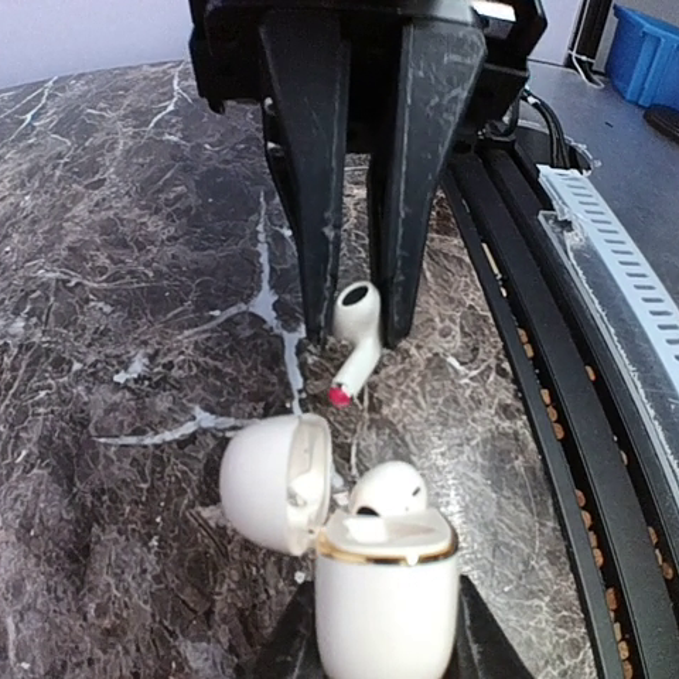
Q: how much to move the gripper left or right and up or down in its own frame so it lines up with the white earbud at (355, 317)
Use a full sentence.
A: The sideways and vertical offset from the gripper's axis to the white earbud at (355, 317) is 0.7 cm left and 4.8 cm up.
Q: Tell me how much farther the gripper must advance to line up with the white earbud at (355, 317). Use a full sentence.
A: Ignoring sideways offset, the white earbud at (355, 317) is ahead of the fingertips along the gripper's axis by 3.9 cm.
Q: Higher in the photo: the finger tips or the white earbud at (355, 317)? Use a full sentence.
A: The white earbud at (355, 317) is higher in the photo.
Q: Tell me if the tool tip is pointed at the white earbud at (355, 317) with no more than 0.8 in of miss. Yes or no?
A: No
